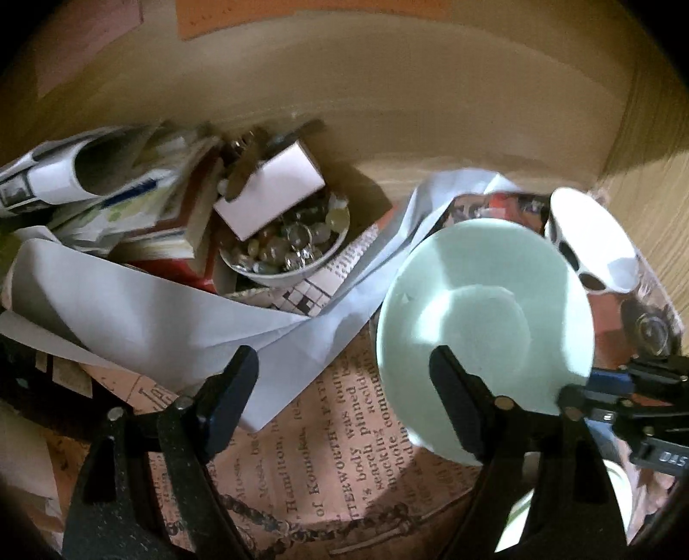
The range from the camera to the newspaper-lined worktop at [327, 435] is 14.5 cm.
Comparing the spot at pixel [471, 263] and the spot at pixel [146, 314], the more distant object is the spot at pixel [471, 263].
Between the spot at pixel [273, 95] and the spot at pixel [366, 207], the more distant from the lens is the spot at pixel [366, 207].
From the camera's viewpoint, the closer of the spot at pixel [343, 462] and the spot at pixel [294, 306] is the spot at pixel [343, 462].
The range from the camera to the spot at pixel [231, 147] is 16.9 cm.
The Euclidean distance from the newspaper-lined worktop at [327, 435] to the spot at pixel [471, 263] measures 14.8 cm.
